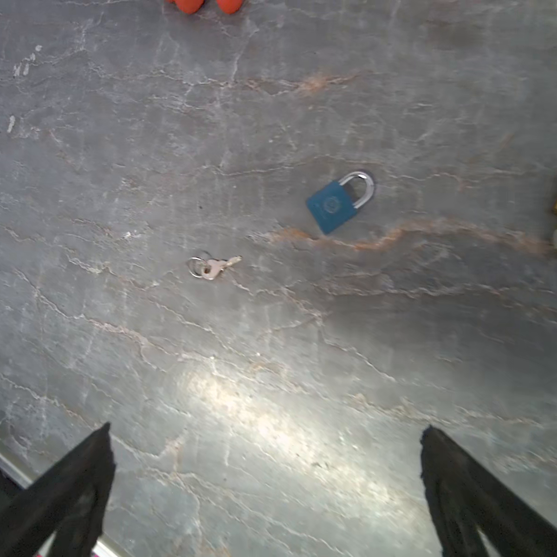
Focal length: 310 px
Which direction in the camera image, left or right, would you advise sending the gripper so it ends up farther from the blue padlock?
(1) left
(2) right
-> 1
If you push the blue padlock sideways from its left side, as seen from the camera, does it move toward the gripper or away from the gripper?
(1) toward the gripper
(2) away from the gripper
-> 2
